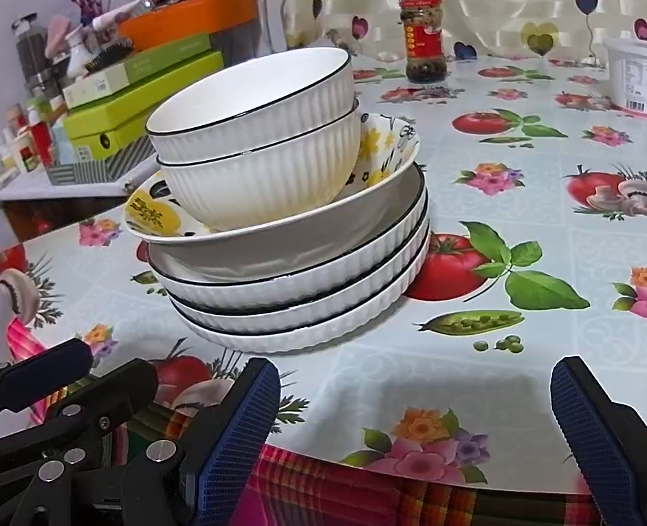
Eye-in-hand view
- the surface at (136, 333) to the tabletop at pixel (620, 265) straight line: 33.0 centimetres
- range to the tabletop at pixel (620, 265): 22.0 centimetres
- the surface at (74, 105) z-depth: 57.4 centimetres
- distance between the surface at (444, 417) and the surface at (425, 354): 4.0 centimetres
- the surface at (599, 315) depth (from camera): 19.6 centimetres
